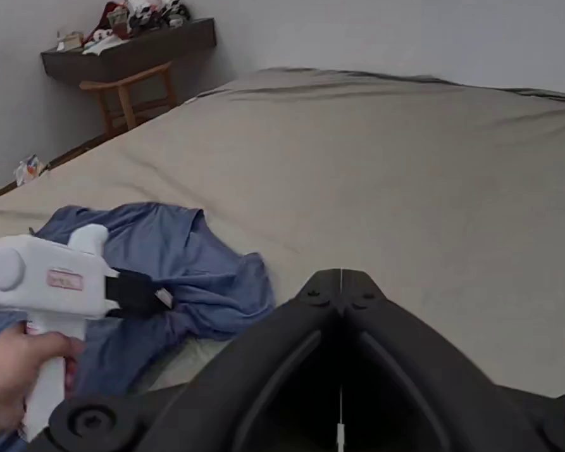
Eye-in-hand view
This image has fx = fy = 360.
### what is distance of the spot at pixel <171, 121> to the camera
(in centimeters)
around 110.2 cm

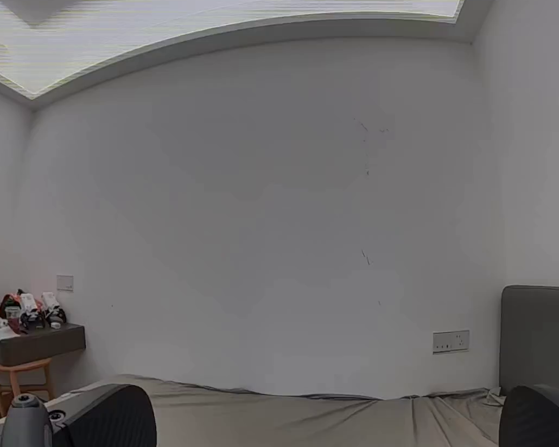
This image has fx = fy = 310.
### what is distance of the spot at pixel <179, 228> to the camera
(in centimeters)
around 153.4 cm

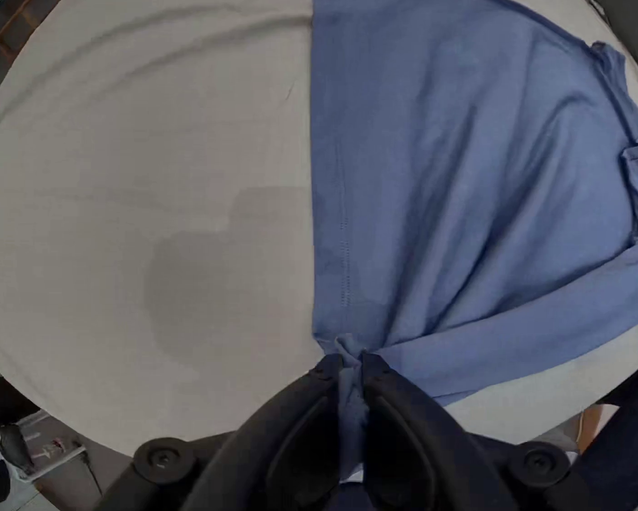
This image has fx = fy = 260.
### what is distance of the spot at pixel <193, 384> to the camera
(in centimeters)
around 14.1 cm

